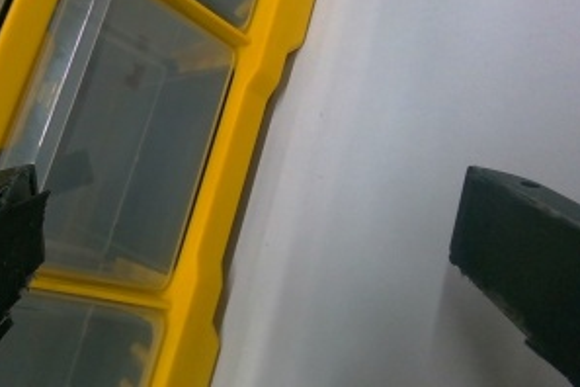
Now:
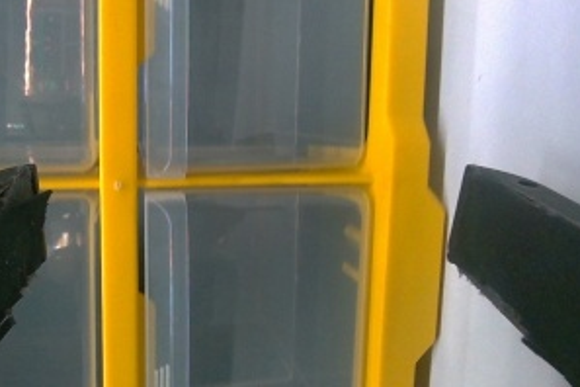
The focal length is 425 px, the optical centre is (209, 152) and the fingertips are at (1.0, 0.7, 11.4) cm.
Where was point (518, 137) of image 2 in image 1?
[291, 296]
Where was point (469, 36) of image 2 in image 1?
[267, 210]
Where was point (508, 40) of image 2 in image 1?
[291, 224]
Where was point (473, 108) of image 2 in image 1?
[258, 266]
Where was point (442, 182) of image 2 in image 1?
[222, 322]
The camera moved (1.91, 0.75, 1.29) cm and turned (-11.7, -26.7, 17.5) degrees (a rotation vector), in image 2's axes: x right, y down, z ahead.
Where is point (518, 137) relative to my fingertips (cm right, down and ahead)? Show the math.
In image 1: (291, 296)
Lens distortion: too large to triangulate
Depth ≈ 12.4 cm
Right of the camera = (x − centre x) × depth ÷ focal length = (518 − 209) × 12.4 ÷ 425 = 9.0 cm
Down from the camera = (y − centre y) × depth ÷ focal length = (137 − 152) × 12.4 ÷ 425 = -0.4 cm
From the fingertips = (right, down, depth) − fingertips = (9.0, -0.4, 12.4) − (1.0, 0.7, 11.4) = (8.0, -1.1, 1.0) cm
Between the fingers? no
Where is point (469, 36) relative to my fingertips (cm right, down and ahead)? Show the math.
In image 1: (267, 210)
Lens distortion: small
Without the rotation = (267, 210) rotated by (11.7, 26.7, -17.5) degrees = (502, 66)
Parallax in x = 502 − 469 = 33 px
Pixels from centre = 502 − 209 = 293 px
Depth = (focal length × move right − pixels from centre × move ahead) ÷ parallax = (425 × 1.91 − 293 × 1.29) ÷ 33 = (811.75 − 377.97) ÷ 33 = 433.78 ÷ 33 = 13.1 cm
Right of the camera ≈ 8.1 cm
Down from the camera ≈ -3.7 cm
From the fingertips = (right, down, depth) − fingertips = (8.1, -3.7, 13.1) − (1.0, 0.7, 11.4) = (7.1, -4.4, 1.7) cm
Between the fingers? no
